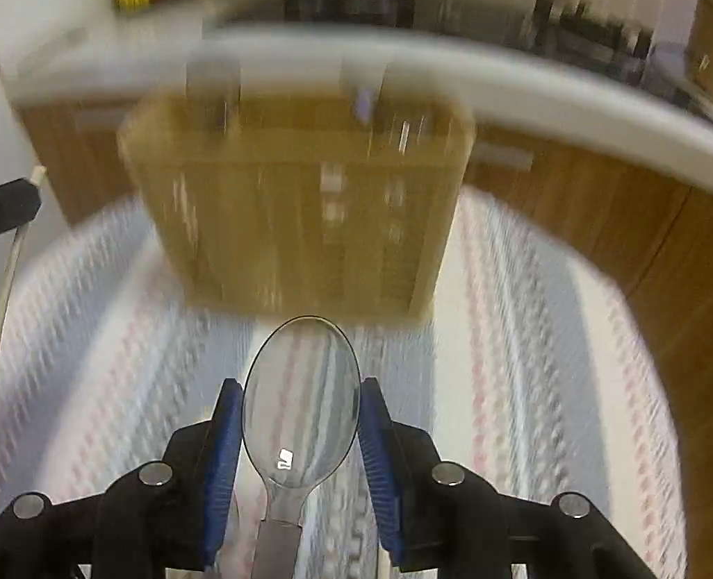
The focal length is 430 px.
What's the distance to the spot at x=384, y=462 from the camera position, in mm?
88 millimeters
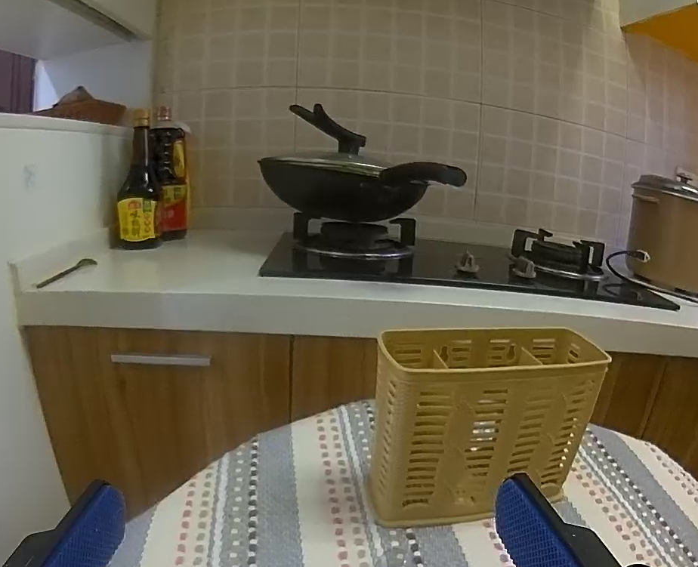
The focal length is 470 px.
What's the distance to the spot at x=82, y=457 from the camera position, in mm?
618 millimeters
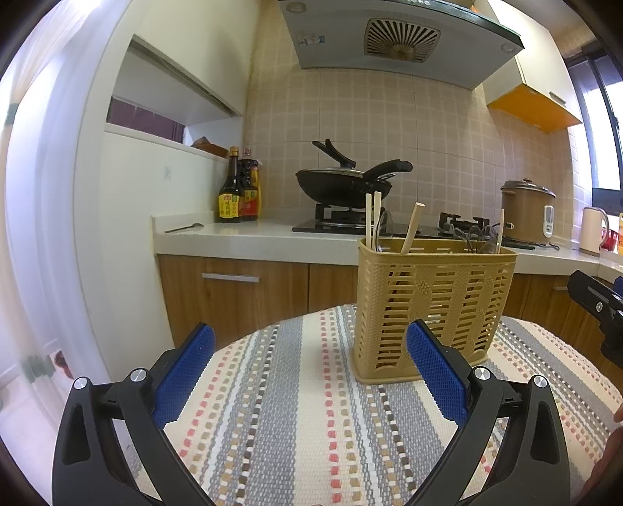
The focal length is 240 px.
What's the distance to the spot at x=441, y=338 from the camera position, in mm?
213 millimeters
